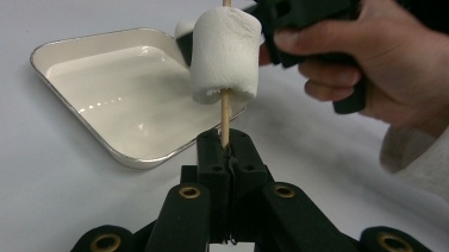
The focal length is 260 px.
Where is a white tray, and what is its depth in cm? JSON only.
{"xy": [114, 74], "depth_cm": 24.8}
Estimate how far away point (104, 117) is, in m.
0.208
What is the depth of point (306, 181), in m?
0.230
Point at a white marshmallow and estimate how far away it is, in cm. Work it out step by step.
Position in the image: (226, 31)
Edge pixels: (193, 54), (258, 58)
Size in the image = sqrt((258 - 193)^2 + (58 - 54)^2) = 65 px
Real size ≈ 3.0 cm
Depth = focal length * real size / size in the image = 260 * 3.0 / 65 = 12.0 cm
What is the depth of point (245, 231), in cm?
8.2
